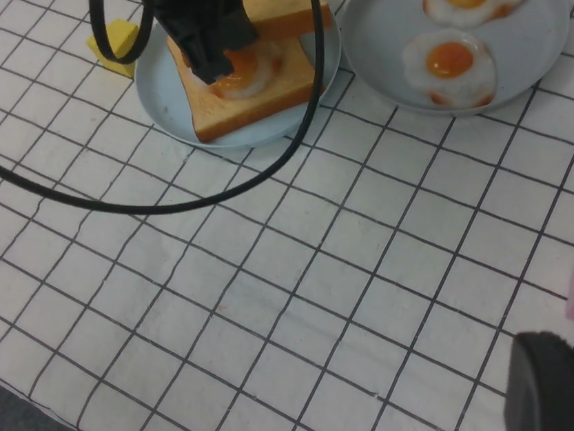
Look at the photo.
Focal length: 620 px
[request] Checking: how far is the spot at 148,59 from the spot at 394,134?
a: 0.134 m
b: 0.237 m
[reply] b
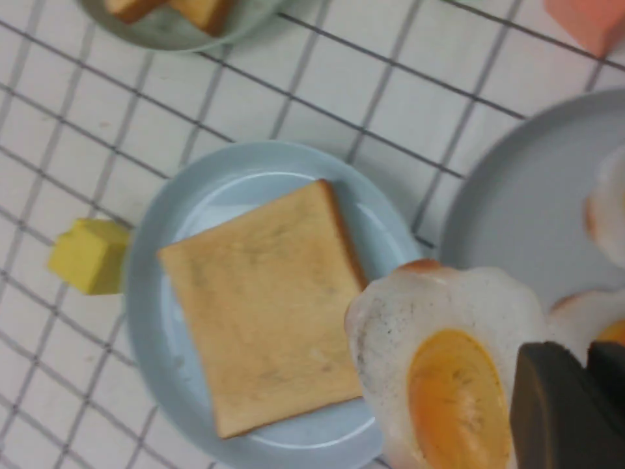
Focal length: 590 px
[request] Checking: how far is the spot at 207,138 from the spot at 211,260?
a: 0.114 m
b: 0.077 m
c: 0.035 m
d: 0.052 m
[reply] b
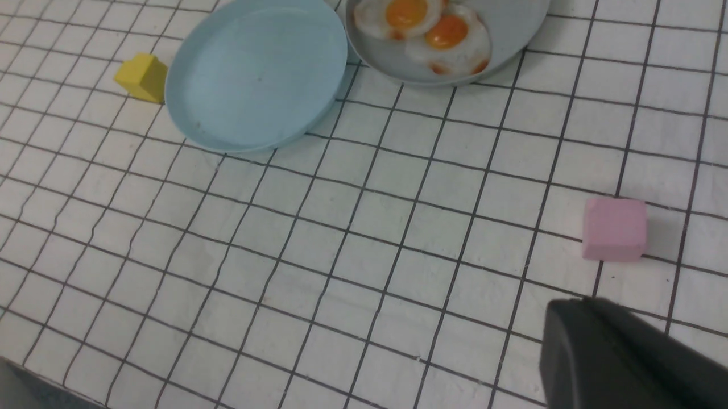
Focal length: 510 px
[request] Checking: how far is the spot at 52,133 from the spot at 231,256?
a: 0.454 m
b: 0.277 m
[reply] b
